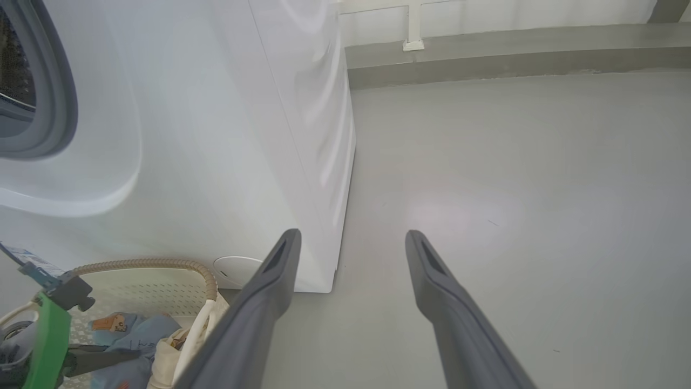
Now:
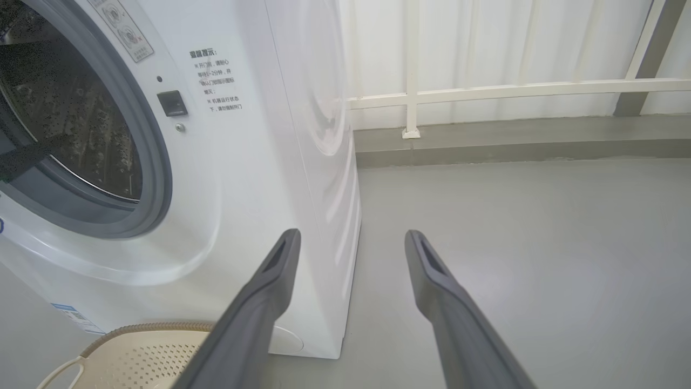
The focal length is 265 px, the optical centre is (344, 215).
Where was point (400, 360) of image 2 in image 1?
[400, 294]
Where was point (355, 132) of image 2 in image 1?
[347, 49]
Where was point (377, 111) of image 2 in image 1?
[372, 17]
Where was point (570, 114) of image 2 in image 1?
[599, 22]
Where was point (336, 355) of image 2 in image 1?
[327, 289]
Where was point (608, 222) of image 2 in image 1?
[639, 141]
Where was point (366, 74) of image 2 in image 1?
out of view
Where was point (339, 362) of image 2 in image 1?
[331, 298]
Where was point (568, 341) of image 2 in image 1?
[592, 269]
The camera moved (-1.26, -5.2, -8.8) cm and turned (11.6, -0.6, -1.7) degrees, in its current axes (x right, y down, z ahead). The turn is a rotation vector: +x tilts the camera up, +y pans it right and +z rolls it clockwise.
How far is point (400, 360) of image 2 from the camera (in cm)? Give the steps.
Same point in image 1: (400, 294)
Lens distortion: small
With the camera's turn undone = (400, 294) rotated by (-11.6, 0.6, 1.7) degrees = (405, 359)
Disparity in x = 405 - 400 = 5 px, too small to triangulate
Depth ~ 47.4 cm
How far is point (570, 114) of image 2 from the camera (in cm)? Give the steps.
Same point in image 1: (599, 22)
Lens distortion: too large to triangulate
Depth ~ 109.4 cm
